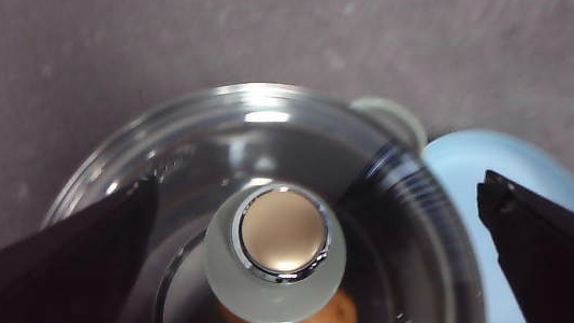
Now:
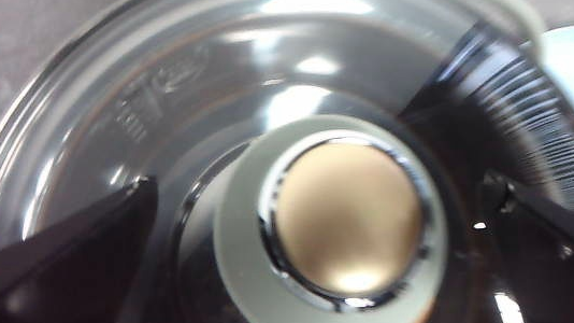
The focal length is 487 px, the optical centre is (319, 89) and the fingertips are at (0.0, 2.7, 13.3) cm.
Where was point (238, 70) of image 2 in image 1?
[213, 166]
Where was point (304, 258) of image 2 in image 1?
[257, 253]
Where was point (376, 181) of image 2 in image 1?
[298, 210]
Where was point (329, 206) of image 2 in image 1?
[271, 224]
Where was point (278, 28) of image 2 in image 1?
[244, 135]
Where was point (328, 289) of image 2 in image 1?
[272, 269]
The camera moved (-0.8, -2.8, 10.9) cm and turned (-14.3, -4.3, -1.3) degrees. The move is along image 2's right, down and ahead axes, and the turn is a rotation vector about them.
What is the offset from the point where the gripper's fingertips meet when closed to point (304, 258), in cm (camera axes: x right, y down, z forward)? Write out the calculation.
In image 1: (257, 253)
Lens distortion: small
With the camera's turn undone = (257, 253) rotated by (14.3, 4.3, 1.3) degrees = (294, 124)
Shift in y = 124 − 258 = -134 px
Pixels from centre = 124 − 89 = 35 px
Depth = (focal length × move down − pixels from centre × move ahead) / shift = (487 × (-2.8) − 35 × 10.9) / (-134) = (-1363.6 − 381.5) / (-134) = -1745.1 / (-134) = 13.0 cm
Right of the camera = (x − centre x) × depth / focal length = (304 − 319) × 13.0 / 487 = -0.4 cm
Down from the camera = (y − centre y) × depth / focal length = (258 − 89) × 13.0 / 487 = 4.5 cm
From the fingertips = (right, down, depth) − fingertips = (-0.4, 4.5, 13.0) − (0.0, 2.7, 13.3) = (-0.4, 1.8, -0.3) cm
Between the fingers? maybe
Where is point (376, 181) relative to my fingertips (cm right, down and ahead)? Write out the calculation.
In image 1: (298, 210)
Lens distortion: small
With the camera's turn undone = (298, 210) rotated by (14.3, 4.3, 1.3) degrees = (334, 86)
Shift in y = 86 − 181 = -95 px
Pixels from centre = 86 − 89 = -3 px
Depth = (focal length × move down − pixels from centre × move ahead) / shift = (487 × (-2.8) − (-3) × 10.9) / (-95) = (-1363.6 − (-32.7)) / (-95) = -1330.9 / (-95) = 14.0 cm
Right of the camera = (x − centre x) × depth / focal length = (376 − 319) × 14.0 / 487 = 1.6 cm
Down from the camera = (y − centre y) × depth / focal length = (181 − 89) × 14.0 / 487 = 2.6 cm
From the fingertips = (right, down, depth) − fingertips = (1.6, 2.6, 14.0) − (0.0, 2.7, 13.3) = (1.6, -0.1, 0.7) cm
Between the fingers? maybe
